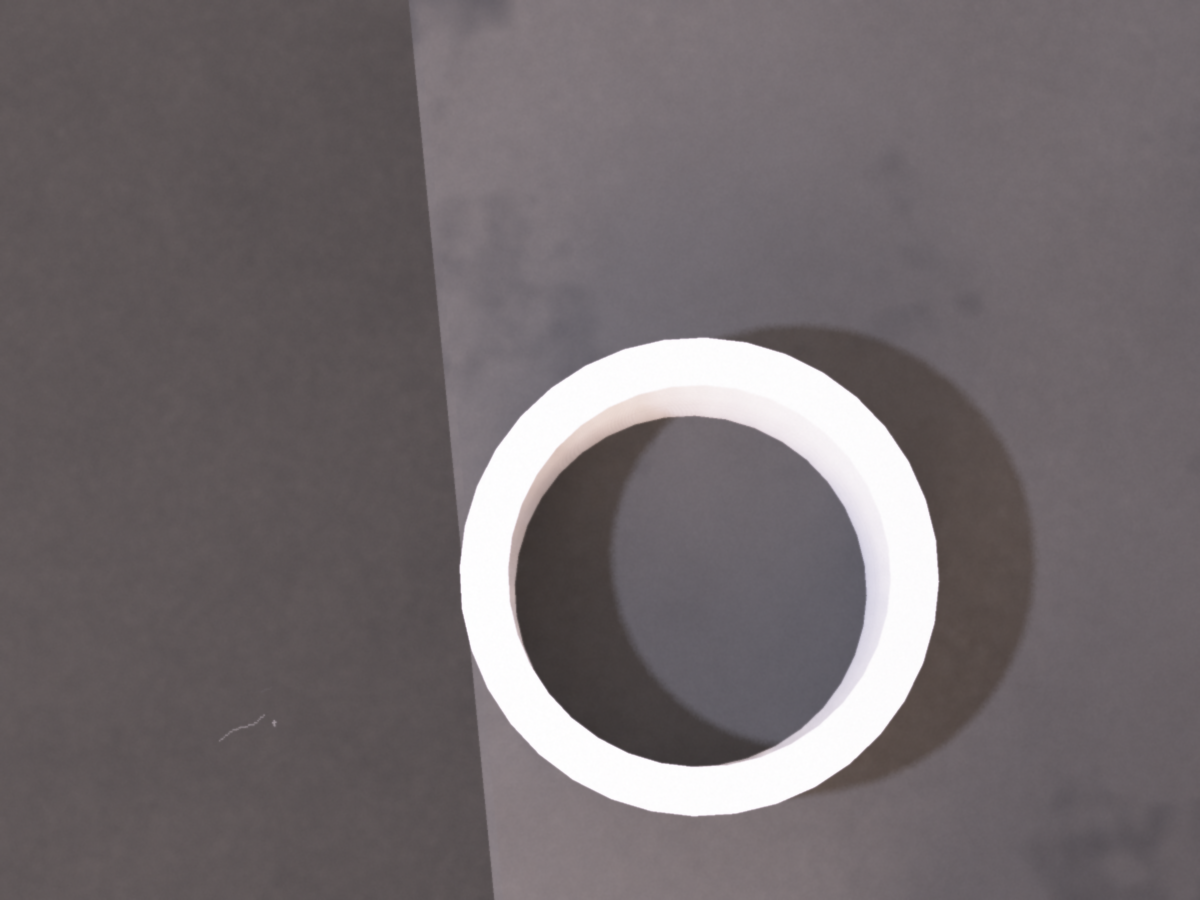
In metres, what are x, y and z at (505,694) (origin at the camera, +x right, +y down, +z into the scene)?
(-0.019, 0.048, 0.524)

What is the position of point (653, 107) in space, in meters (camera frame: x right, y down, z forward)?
(0.012, -0.076, 0.587)

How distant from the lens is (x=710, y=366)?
0.53m

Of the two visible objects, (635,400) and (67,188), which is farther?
(67,188)

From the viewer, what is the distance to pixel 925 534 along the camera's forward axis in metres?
0.53

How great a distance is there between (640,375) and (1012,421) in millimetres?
95

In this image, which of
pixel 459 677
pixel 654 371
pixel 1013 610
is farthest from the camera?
pixel 459 677

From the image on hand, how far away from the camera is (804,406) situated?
0.53 m

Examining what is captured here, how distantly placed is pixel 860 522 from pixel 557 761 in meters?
0.09

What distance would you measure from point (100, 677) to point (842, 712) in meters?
0.72

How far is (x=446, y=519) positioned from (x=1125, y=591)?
2.139 ft

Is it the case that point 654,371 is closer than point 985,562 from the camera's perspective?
Yes

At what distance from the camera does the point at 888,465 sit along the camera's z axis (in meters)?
0.53

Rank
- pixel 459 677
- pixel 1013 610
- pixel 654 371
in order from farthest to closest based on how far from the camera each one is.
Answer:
pixel 459 677, pixel 1013 610, pixel 654 371

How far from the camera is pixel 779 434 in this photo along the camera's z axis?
0.57m

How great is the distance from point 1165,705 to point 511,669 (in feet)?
0.48

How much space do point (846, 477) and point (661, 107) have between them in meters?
0.10

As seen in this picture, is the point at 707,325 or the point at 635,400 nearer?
the point at 635,400

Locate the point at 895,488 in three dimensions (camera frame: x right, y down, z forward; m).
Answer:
(0.059, 0.008, 0.528)

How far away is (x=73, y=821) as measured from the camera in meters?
1.18

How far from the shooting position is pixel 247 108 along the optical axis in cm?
122.2

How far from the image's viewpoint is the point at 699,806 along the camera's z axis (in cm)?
52.1

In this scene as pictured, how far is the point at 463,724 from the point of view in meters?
1.19
